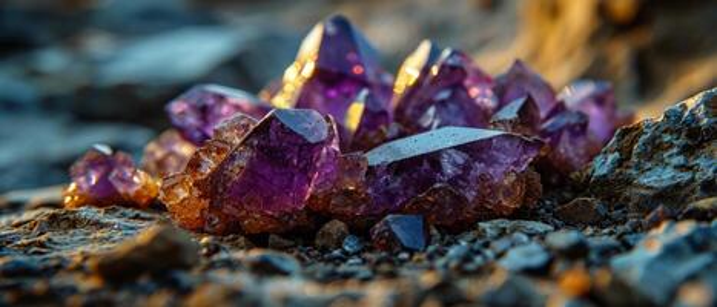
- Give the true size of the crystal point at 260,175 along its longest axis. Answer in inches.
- My estimate is 1.2 in.
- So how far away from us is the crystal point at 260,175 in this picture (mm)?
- 226 mm.
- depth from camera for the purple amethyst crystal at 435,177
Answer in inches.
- Roughly 9.0 in.
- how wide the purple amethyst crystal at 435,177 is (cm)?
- Approximately 1.7 cm.
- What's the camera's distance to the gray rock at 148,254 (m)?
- 0.193 m, roughly.
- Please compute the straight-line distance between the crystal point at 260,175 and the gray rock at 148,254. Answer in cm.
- 3.8 cm or so.
